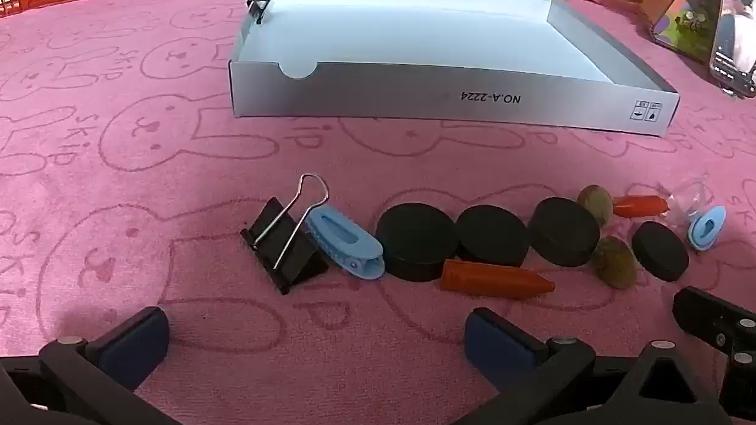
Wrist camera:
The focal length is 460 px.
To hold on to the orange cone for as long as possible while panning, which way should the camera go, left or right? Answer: right
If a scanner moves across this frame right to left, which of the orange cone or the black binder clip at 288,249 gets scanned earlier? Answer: the orange cone
